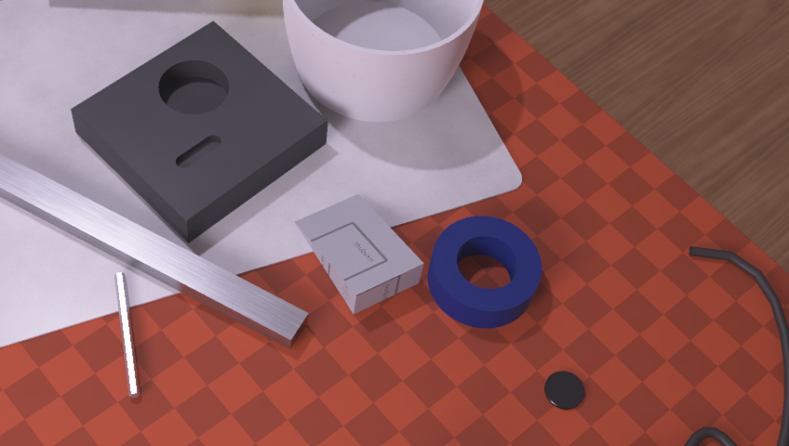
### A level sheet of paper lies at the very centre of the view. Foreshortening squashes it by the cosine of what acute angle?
33°

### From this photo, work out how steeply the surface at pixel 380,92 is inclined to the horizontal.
82°

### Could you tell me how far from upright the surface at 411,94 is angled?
9°

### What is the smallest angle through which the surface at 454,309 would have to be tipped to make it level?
90°

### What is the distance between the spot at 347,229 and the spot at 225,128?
9 centimetres

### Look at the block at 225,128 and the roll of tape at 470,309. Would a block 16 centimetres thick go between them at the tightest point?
nope

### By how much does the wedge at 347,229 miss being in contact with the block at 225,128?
3 centimetres

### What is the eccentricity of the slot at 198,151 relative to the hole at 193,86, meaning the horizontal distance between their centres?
4 centimetres

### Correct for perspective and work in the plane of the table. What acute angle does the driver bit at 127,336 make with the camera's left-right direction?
77°

